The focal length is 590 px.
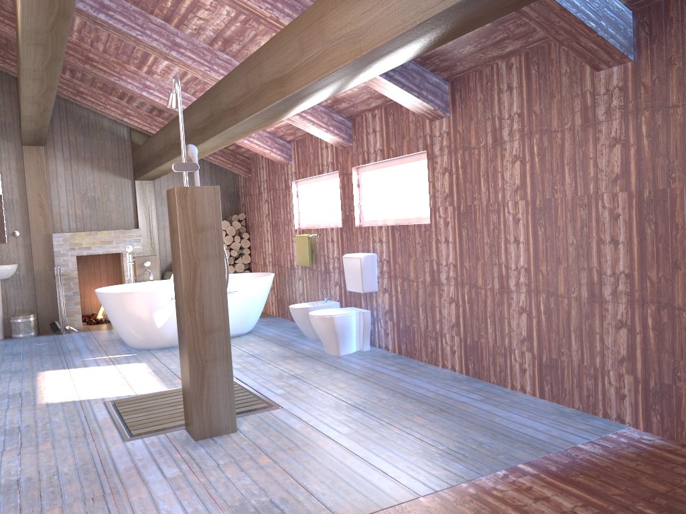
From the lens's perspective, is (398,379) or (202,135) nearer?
(398,379)

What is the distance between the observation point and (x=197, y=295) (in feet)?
11.3

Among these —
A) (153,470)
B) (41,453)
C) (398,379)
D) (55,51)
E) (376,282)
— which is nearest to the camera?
(153,470)

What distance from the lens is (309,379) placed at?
15.3ft

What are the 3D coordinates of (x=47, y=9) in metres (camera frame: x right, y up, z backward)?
(-1.60, 1.33, -3.20)

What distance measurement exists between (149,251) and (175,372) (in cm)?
372

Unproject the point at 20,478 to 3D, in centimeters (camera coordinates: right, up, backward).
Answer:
(-167, -115, -307)

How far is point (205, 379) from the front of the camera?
3472mm

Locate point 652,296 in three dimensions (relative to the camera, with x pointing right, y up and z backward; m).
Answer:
(1.61, -0.21, -3.09)

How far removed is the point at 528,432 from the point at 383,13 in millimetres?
2307

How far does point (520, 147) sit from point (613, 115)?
70 cm

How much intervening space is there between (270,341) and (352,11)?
13.6 ft

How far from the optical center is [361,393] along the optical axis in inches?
165

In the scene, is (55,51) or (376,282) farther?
(376,282)

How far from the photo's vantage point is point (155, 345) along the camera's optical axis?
6175 mm

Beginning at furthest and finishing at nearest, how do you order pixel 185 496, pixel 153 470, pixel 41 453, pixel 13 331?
pixel 13 331 → pixel 41 453 → pixel 153 470 → pixel 185 496

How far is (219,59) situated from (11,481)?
3.63m

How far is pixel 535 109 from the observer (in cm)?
368

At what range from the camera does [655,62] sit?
2.97 meters

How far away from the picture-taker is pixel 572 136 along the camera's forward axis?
3.46 metres

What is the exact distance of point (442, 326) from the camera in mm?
4723

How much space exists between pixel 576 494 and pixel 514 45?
8.52 feet

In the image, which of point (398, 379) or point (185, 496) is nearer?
point (185, 496)
